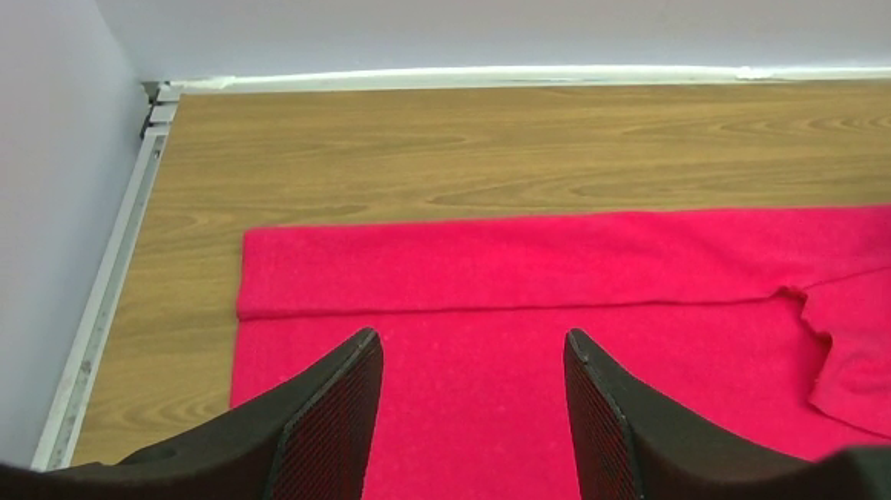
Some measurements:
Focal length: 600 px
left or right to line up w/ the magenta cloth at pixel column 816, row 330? right
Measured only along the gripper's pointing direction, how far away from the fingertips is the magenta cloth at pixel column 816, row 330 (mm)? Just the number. 168
